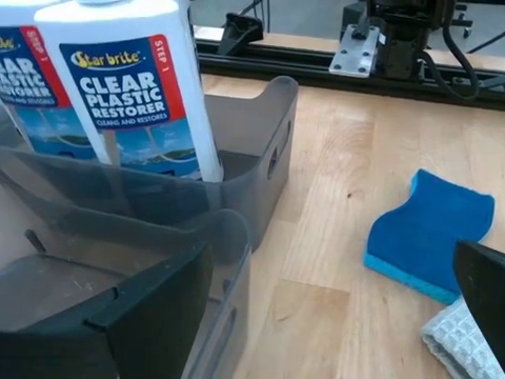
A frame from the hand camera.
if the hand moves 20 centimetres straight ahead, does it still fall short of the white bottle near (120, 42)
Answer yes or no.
no
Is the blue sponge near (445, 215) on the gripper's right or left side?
right
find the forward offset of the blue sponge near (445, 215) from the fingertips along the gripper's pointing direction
around 138 millimetres
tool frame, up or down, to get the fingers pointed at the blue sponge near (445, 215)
down
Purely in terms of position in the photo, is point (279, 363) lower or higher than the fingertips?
lower
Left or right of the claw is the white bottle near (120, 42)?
left
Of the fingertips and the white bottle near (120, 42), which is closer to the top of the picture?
the white bottle near (120, 42)
